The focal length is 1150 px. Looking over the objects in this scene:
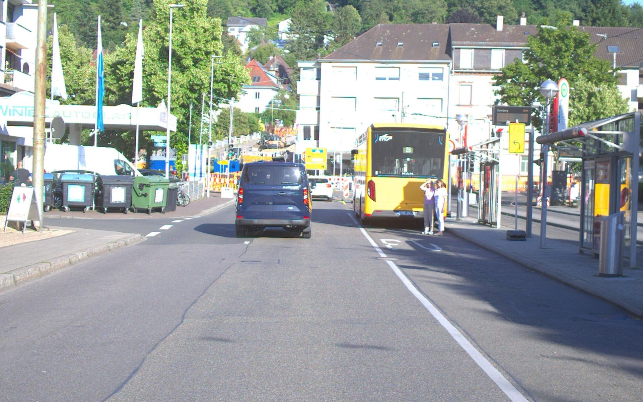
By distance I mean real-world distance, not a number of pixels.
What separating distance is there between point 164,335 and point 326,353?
6.56 feet

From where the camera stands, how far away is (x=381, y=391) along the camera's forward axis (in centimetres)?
864

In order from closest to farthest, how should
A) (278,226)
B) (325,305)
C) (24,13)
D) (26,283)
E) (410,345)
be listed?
(410,345) → (325,305) → (26,283) → (278,226) → (24,13)

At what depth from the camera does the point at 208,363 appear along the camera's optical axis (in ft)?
32.3

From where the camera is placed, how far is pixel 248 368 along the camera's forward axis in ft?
31.8

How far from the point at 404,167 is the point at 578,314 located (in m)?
20.5

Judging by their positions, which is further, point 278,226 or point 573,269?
point 278,226

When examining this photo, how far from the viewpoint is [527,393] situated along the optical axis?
873 centimetres

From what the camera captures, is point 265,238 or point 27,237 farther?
point 265,238

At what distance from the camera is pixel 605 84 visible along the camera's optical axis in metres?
66.1

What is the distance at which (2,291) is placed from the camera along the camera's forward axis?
52.5ft

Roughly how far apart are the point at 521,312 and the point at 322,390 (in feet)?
21.4

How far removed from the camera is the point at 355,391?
861 centimetres

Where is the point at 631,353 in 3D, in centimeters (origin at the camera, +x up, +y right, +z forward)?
(-149, 299, 1100)

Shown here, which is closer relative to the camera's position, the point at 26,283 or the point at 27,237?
the point at 26,283

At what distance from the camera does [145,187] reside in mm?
44545

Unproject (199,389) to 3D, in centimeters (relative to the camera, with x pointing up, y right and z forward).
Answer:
(-143, -90, 857)

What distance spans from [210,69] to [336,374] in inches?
2697

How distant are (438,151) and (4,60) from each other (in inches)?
1390

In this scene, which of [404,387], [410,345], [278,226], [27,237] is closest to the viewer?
[404,387]

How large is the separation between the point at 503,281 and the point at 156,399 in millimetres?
12020

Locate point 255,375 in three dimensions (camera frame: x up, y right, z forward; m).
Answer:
(-1.43, -0.52, 9.26)

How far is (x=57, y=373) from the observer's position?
933 centimetres
